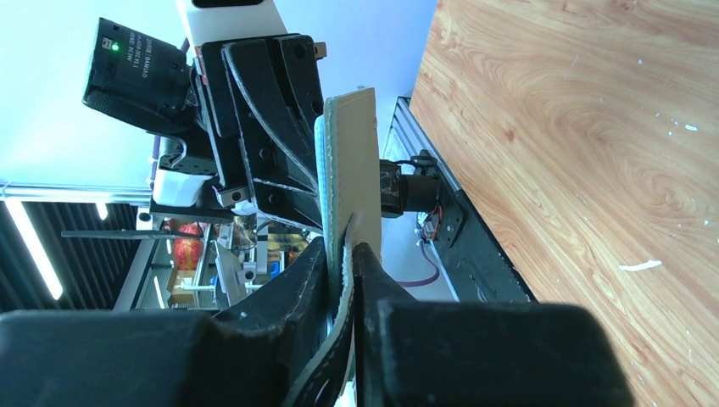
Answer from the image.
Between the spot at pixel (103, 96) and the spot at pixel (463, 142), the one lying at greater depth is the spot at pixel (463, 142).
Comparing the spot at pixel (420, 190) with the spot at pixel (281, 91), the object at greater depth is the spot at pixel (420, 190).
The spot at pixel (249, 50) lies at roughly 18.8 centimeters from the camera.
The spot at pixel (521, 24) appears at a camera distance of 42.8 centimeters.
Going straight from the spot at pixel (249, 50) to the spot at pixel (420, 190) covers 44.0 centimeters.
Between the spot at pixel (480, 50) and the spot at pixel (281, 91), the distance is 40.9 centimeters.
